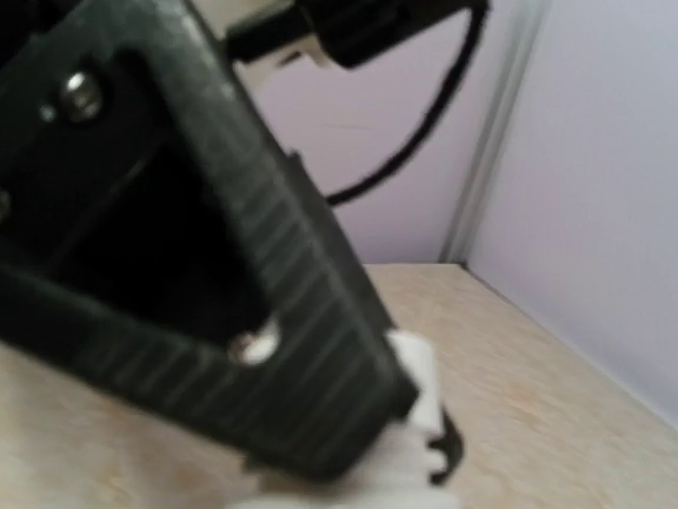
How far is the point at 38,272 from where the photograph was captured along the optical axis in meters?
0.09

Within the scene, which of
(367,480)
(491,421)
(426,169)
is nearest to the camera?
(367,480)

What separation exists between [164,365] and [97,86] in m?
0.04

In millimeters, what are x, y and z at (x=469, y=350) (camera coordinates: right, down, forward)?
(150, 110, 679)

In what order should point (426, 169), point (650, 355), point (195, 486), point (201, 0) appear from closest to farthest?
point (201, 0) → point (195, 486) → point (650, 355) → point (426, 169)

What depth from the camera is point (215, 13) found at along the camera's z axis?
5.02 inches

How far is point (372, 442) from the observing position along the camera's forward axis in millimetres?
62

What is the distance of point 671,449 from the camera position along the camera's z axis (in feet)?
1.91

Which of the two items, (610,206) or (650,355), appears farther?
(610,206)

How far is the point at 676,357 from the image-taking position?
666 millimetres

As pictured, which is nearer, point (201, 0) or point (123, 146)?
point (123, 146)

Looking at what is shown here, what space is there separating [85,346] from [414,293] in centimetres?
72.7

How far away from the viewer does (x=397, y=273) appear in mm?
830

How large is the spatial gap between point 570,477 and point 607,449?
0.270 ft

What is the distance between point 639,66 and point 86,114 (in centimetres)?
78.3

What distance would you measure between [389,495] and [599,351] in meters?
0.78

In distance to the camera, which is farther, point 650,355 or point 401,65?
point 401,65

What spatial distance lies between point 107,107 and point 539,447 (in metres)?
0.54

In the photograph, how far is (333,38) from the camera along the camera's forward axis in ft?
0.41

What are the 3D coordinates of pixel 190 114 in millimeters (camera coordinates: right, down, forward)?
(-20, -19, 78)

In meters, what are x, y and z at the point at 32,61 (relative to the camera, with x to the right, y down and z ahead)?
(-0.046, -0.029, 0.082)

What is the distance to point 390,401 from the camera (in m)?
0.06

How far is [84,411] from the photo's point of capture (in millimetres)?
423
